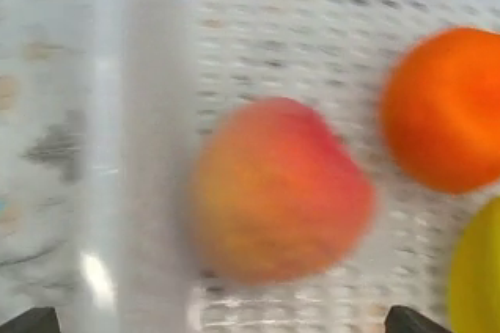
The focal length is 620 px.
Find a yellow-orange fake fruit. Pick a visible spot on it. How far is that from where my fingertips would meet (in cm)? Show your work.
Where the fingertips would meet: at (219, 322), depth ≈ 14.9 cm
Yellow-orange fake fruit: at (282, 203), depth ≈ 22.9 cm
Forward = object depth - fingertip depth = 22.9 - 14.9 = 8.0 cm
Right of the fingertips ≈ 2.2 cm
Down from the fingertips ≈ -3.4 cm
Distance = √(forward² + right² + down²) = √(8.0² + 2.2² + (-3.4)²) = 9.0 cm
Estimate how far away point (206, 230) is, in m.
0.247
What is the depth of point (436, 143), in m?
0.263
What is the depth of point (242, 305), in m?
0.292
